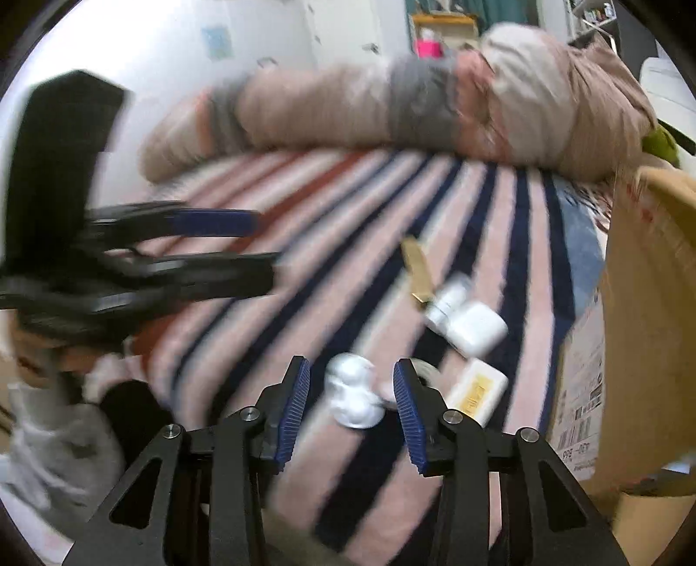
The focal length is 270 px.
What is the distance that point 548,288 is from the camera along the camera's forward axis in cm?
23.5

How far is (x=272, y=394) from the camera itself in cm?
9.0

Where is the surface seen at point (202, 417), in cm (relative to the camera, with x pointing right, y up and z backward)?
(-13.0, -10.7, -19.6)

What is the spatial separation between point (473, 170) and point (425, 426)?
532 millimetres

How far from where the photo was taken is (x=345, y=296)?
268 millimetres

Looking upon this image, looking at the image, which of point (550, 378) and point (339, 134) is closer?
point (550, 378)

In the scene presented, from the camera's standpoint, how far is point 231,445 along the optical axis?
0.203 ft

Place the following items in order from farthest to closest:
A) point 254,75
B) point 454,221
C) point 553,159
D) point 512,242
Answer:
point 254,75
point 553,159
point 454,221
point 512,242

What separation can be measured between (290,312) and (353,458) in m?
0.152

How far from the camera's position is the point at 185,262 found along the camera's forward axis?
0.087 m

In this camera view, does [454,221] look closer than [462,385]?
No

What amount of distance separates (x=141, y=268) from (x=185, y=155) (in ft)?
2.799

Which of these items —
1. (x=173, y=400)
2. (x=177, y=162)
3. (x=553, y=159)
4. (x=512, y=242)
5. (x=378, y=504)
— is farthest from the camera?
(x=177, y=162)

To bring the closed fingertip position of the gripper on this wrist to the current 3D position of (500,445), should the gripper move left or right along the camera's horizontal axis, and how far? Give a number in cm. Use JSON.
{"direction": "right", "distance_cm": 4.6}

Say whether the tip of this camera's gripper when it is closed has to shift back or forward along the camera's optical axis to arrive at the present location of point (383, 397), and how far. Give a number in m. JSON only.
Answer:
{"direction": "forward", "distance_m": 0.062}

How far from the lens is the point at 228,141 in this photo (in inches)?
25.90

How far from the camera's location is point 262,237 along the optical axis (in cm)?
36.1

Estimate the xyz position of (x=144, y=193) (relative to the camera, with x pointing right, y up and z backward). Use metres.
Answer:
(-0.741, 0.378, -0.712)

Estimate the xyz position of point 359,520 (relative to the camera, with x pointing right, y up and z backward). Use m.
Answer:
(0.008, -0.150, -0.133)

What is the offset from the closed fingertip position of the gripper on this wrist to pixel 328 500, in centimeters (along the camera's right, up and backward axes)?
(-1.4, -10.4, -1.6)

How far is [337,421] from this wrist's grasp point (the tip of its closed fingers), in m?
0.080

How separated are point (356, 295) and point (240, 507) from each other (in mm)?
232

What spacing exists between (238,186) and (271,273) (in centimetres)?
50.5

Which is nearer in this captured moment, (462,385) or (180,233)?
(180,233)

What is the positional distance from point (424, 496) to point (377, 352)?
125 mm

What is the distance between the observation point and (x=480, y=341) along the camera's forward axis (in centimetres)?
19.7

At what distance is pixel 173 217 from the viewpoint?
13.8cm
